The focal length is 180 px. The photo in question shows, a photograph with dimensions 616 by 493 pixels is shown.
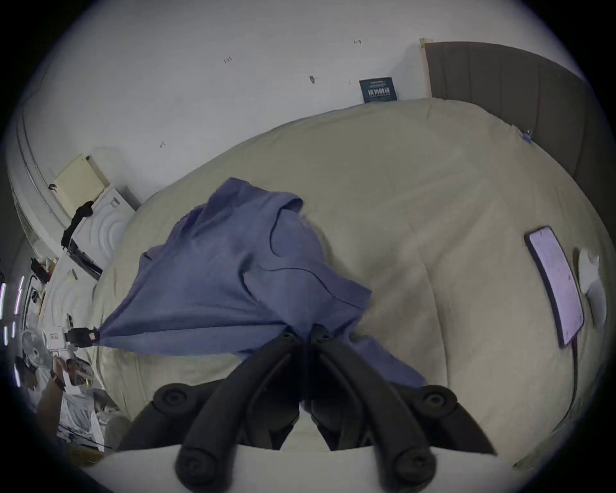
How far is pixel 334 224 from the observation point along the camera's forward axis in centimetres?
23.3

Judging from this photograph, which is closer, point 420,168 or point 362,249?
point 362,249

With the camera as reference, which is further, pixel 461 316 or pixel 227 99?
pixel 227 99

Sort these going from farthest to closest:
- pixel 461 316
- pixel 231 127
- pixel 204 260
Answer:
pixel 231 127 > pixel 204 260 > pixel 461 316

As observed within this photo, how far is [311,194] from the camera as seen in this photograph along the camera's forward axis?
0.943 ft

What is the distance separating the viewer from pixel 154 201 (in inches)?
32.86

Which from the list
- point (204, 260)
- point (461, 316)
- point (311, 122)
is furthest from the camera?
point (311, 122)

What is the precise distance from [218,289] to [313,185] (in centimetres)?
22.2

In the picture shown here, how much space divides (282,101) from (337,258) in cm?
90.7

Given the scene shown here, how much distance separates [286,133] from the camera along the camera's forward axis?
0.61m

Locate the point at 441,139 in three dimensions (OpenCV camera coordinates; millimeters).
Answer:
(284, -228, 274)

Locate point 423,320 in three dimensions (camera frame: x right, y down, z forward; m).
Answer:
(0.103, 0.066, 0.134)

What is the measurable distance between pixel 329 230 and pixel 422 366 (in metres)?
0.18

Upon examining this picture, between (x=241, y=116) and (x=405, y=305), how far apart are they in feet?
3.43

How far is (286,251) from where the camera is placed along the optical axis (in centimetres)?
20.3

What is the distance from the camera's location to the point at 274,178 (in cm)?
36.6

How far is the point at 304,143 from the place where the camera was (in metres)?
0.46

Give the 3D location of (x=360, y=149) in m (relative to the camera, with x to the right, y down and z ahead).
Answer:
(0.109, -0.202, 0.334)

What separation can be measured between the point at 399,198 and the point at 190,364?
1.151 ft

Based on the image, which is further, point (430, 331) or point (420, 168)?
point (420, 168)

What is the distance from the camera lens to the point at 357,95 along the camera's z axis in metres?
0.68

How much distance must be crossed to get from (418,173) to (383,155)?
0.287 feet

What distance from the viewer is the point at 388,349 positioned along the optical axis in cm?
13.2
